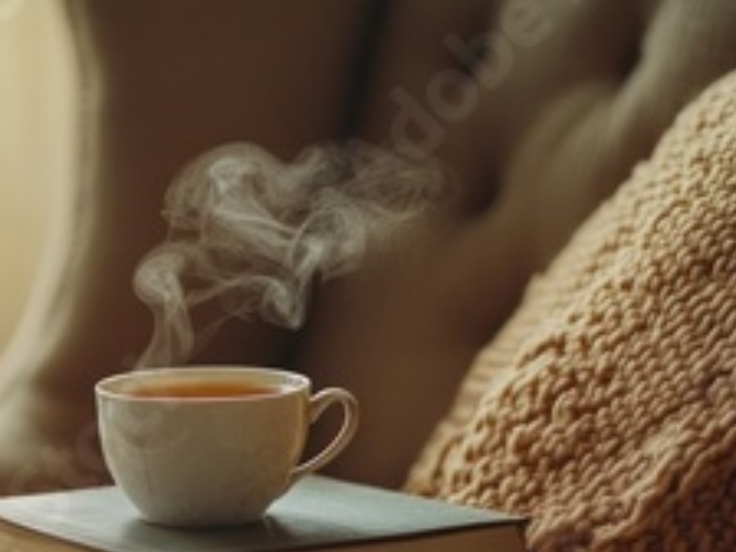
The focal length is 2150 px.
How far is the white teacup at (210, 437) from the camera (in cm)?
114.5
